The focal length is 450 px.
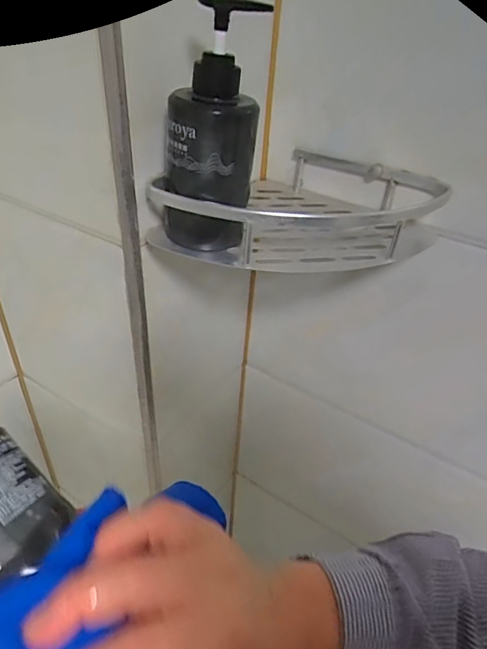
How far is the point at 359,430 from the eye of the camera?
2.144 ft

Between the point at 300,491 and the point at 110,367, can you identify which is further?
the point at 300,491

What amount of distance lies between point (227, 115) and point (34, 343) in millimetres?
428

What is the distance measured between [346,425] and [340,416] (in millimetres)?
17

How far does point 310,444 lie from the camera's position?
737 millimetres

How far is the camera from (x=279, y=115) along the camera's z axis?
0.496m

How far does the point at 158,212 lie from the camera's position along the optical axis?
0.403 meters

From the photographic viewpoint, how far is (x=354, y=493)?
28.09 inches

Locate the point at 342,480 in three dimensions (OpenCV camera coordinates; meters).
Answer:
(0.158, 0.249, 0.720)

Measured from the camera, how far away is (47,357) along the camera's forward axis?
0.607 metres

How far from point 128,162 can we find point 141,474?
1.406 ft

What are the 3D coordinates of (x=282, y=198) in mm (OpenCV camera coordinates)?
(43, -140, 503)

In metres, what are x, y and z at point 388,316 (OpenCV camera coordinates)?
(0.175, -0.009, 0.545)

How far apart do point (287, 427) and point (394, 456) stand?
179 millimetres

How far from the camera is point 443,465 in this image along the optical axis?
1.981 ft

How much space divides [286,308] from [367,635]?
0.408 metres

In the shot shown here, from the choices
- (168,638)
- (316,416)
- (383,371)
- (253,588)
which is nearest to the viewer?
(168,638)

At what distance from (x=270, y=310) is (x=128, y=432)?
252 millimetres

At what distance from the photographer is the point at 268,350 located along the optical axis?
68.0cm

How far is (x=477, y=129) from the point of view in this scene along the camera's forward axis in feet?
1.348

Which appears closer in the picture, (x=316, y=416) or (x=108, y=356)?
(x=108, y=356)

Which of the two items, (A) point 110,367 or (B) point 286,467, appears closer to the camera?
(A) point 110,367

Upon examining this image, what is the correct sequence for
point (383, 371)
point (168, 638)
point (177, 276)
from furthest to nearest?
1. point (383, 371)
2. point (177, 276)
3. point (168, 638)
